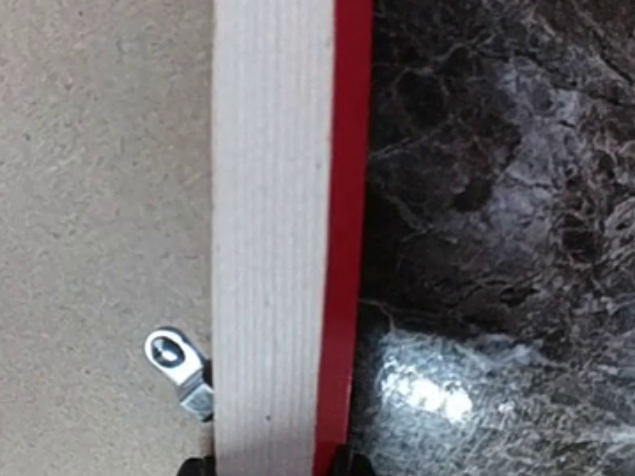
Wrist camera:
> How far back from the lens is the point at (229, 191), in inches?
3 in.
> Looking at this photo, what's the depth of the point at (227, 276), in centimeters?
8 cm.
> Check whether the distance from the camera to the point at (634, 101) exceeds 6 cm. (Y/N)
Y.
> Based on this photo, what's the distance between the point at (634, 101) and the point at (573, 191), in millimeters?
20 mm.
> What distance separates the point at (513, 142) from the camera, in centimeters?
11 cm.
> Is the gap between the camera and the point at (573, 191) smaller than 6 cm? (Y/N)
N.
